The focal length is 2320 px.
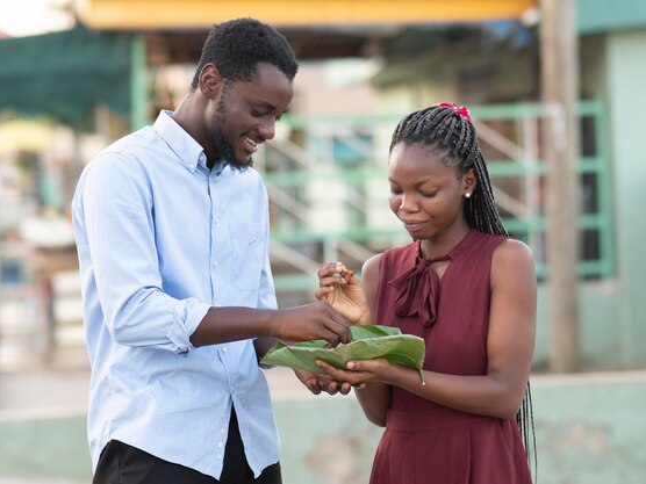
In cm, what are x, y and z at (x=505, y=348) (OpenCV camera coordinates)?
(45, 26, 573)

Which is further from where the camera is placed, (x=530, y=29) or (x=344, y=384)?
(x=530, y=29)

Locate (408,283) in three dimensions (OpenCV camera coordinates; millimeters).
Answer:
(224, 110, 6086)

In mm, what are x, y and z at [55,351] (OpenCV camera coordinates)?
(-2493, 1017, 21564)

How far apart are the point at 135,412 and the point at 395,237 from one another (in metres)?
14.2

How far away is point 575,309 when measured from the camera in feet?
54.2

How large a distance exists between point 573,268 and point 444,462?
1076 centimetres

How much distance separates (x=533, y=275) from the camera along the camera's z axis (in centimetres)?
585

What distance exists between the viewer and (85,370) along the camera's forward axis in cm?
1927

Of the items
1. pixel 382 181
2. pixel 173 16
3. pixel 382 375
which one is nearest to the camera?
pixel 382 375

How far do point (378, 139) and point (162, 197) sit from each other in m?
21.7

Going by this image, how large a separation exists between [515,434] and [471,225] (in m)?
0.58

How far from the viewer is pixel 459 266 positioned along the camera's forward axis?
5.98 m

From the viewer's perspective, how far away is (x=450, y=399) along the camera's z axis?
18.6ft

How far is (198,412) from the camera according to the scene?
5.71 m

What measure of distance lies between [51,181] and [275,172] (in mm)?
16756

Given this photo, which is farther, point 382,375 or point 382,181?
point 382,181

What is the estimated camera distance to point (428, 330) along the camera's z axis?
5.97 metres

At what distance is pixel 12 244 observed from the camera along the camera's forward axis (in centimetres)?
2874

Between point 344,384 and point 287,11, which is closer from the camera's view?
point 344,384

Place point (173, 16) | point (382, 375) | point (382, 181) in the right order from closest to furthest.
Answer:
point (382, 375)
point (173, 16)
point (382, 181)

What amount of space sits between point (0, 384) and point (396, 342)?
1349 cm

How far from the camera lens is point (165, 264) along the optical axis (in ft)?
18.7
